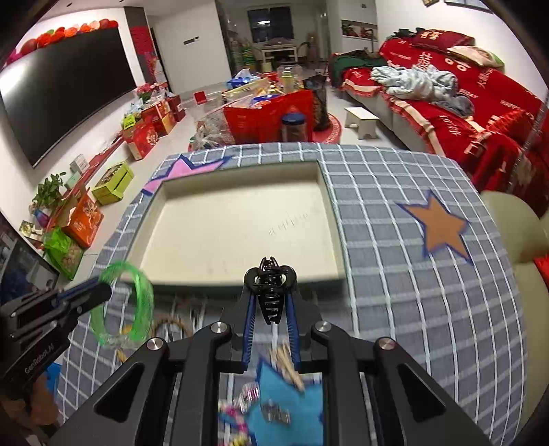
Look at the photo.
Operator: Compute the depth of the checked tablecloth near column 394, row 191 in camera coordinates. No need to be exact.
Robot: Roughly 31 cm.
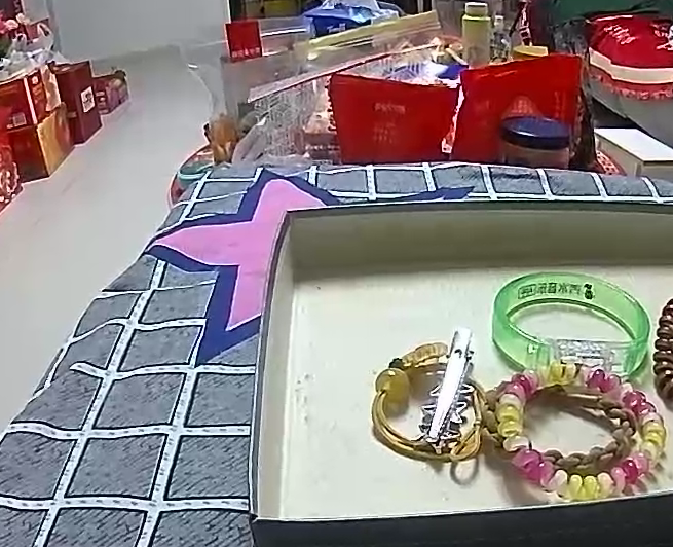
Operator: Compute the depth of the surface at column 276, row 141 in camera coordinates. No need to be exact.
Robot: Roughly 86 cm.
